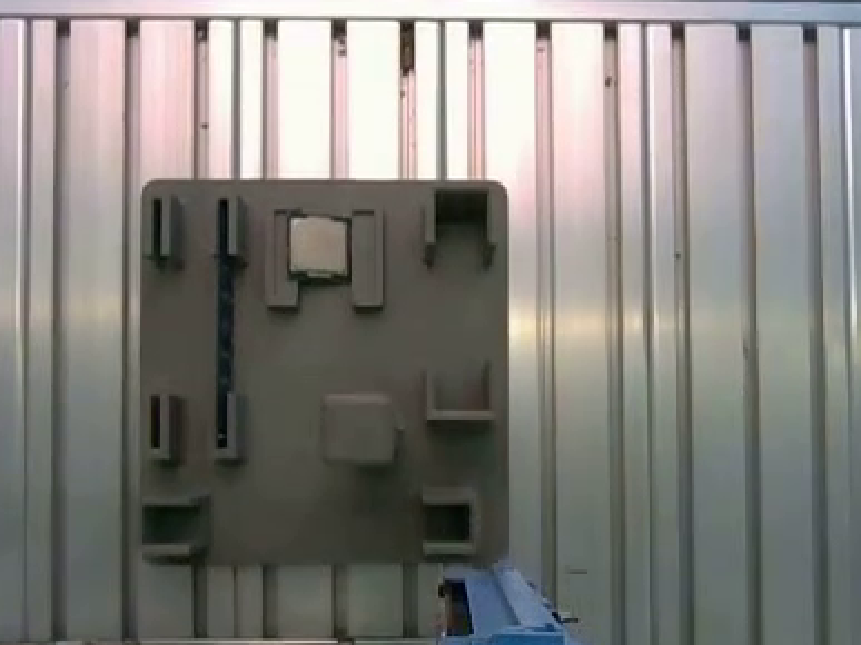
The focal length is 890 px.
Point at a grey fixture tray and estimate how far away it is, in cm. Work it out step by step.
Position in the image: (325, 316)
Endpoints: (323, 183), (323, 561)
Size in the image = 561 - 183 = 378 px
Real size ≈ 21.4 cm
Depth = focal length * real size / size in the image = 890 * 21.4 / 378 = 50.4 cm
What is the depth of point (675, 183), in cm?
51.8
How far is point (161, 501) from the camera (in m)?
0.455
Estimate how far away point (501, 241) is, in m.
0.504
